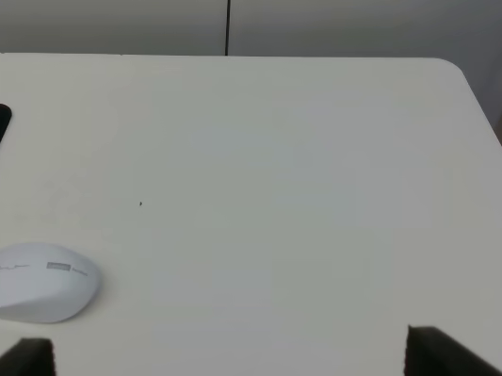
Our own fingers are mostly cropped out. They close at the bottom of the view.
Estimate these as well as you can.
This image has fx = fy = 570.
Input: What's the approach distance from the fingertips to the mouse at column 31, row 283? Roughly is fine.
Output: Looking down the gripper's axis, the fingertips are behind the mouse at column 31, row 283 by 24 centimetres.
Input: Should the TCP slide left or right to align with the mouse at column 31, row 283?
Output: In the photo, the mouse at column 31, row 283 is found to the left of the gripper.
